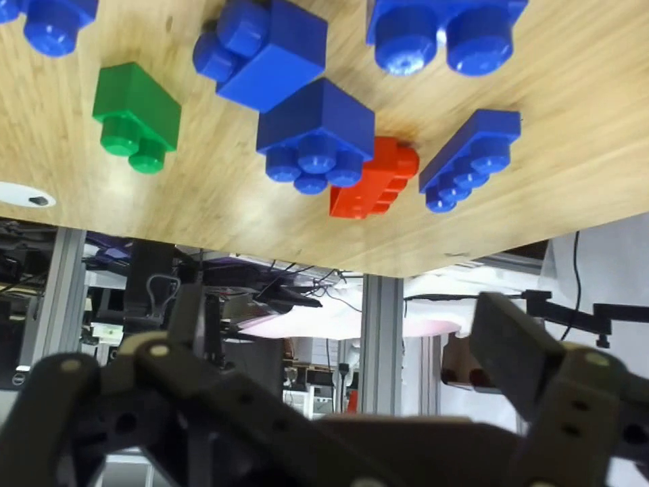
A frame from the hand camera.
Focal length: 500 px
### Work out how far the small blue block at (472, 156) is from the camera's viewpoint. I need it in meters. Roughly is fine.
0.36 meters

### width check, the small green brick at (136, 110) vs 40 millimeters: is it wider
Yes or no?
yes

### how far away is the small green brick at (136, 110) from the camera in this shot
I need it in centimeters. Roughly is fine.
33 centimeters

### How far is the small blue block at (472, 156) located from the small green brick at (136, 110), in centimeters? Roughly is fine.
24 centimeters

